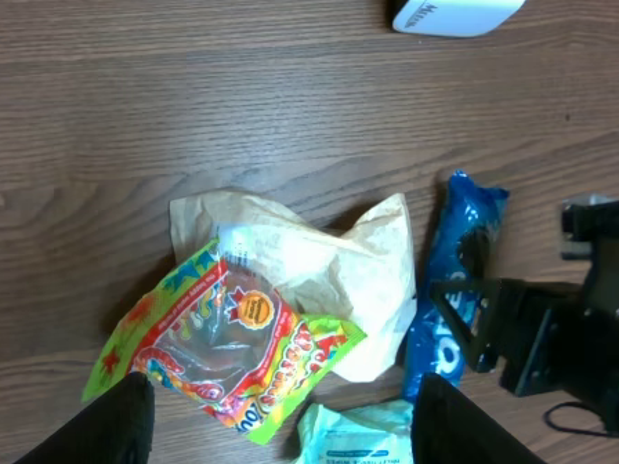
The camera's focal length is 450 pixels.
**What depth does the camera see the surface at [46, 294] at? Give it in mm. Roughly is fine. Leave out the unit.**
319

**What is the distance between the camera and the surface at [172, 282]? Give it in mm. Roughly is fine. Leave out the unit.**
277

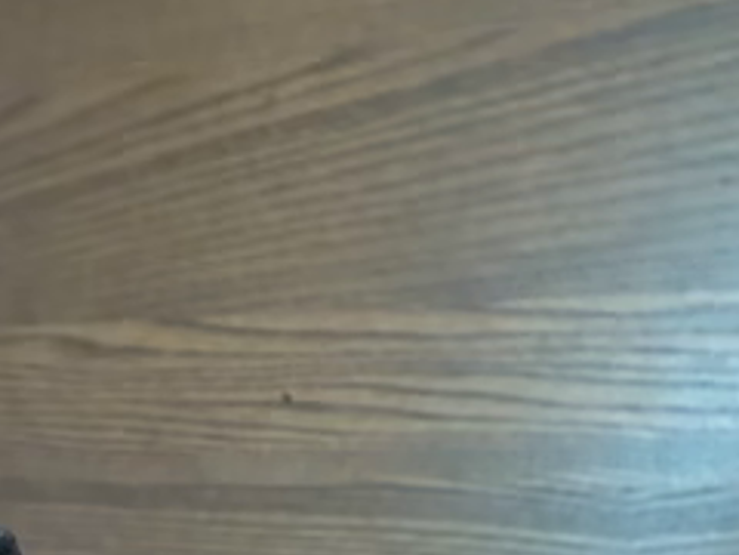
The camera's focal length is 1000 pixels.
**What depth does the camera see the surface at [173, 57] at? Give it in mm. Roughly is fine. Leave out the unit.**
502

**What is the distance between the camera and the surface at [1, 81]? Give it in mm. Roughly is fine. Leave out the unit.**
548

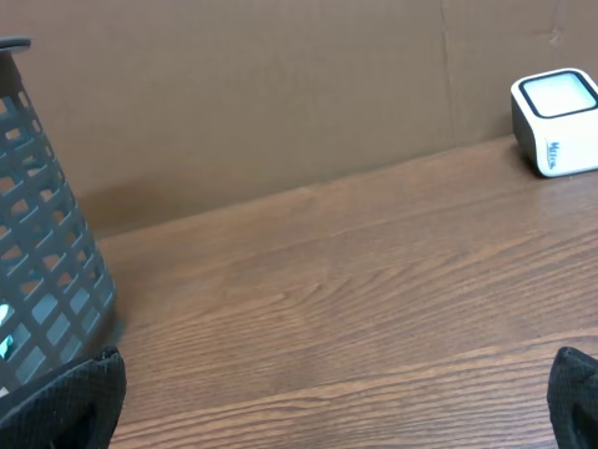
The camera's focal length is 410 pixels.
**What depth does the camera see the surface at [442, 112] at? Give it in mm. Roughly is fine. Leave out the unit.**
580

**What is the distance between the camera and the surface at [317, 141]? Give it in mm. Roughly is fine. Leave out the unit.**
615

